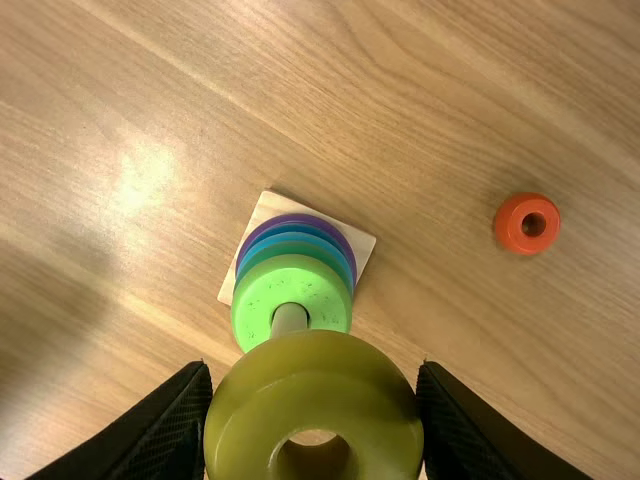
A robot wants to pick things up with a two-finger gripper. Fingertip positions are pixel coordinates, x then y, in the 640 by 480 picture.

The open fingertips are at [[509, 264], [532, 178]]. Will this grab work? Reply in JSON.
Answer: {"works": true}

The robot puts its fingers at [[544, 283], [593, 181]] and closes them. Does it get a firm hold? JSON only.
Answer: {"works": false, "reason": "misses"}

